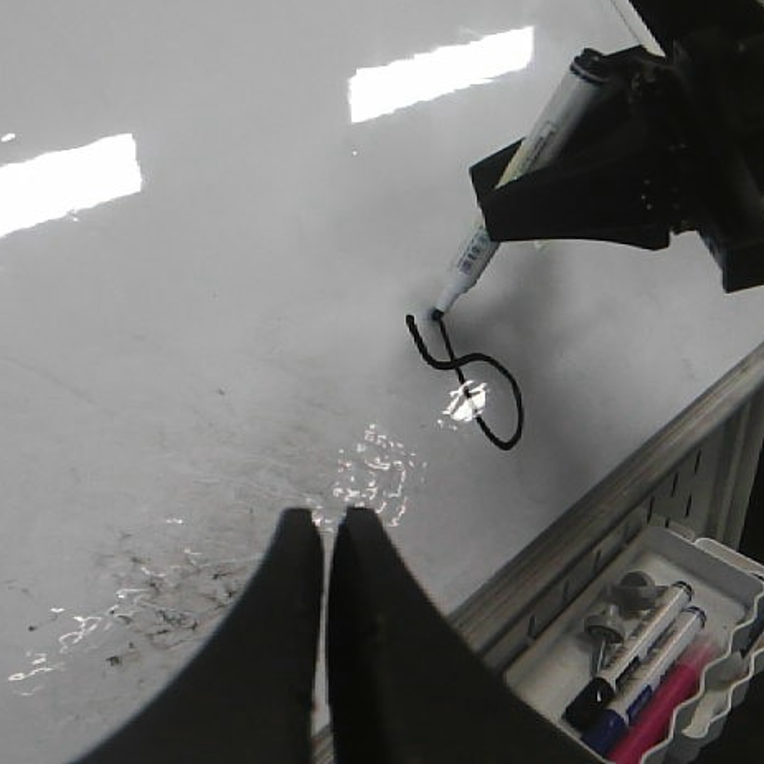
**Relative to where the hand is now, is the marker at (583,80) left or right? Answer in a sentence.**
Compared with the jaws, the marker at (583,80) is off to the right.

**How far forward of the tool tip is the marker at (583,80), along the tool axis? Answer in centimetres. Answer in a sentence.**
Along the gripper's pointing direction, the marker at (583,80) lies ahead of the fingertips by 23.1 centimetres.

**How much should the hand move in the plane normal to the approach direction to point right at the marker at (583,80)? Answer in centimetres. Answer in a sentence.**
The sideways and vertical offset from the gripper's axis to the marker at (583,80) is 10.3 centimetres to the right and 5.3 centimetres up.

